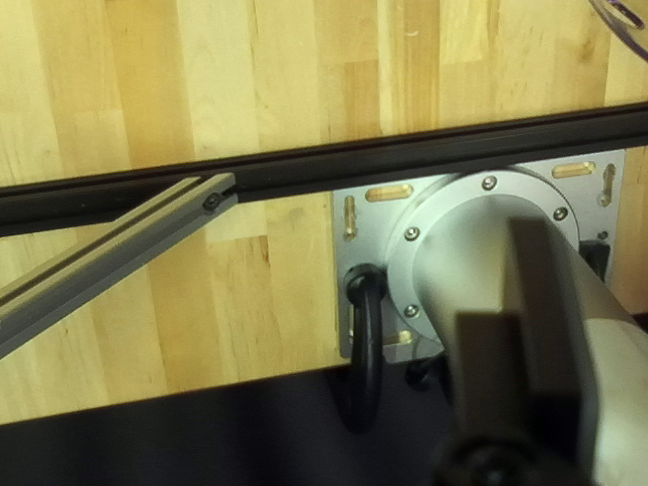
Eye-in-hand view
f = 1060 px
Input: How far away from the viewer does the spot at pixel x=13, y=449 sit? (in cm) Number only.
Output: 97.2
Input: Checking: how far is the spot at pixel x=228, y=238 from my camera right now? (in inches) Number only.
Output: 24.9
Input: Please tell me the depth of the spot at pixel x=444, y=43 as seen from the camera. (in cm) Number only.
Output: 60.1
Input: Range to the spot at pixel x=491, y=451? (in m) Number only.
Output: 0.102
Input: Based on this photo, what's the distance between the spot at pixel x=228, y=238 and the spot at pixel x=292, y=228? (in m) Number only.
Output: 0.038
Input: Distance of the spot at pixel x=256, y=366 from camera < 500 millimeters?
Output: no
